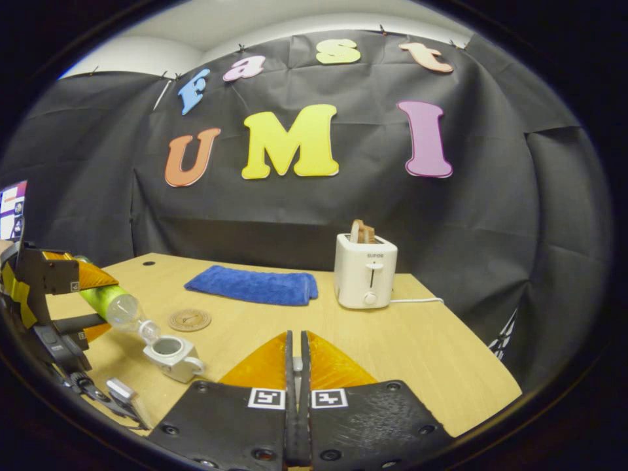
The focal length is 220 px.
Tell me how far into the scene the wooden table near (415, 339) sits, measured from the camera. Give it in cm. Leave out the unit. 33
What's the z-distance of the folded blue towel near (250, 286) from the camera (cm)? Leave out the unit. 58
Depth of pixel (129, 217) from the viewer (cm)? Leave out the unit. 91
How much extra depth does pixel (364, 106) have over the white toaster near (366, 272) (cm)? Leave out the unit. 17
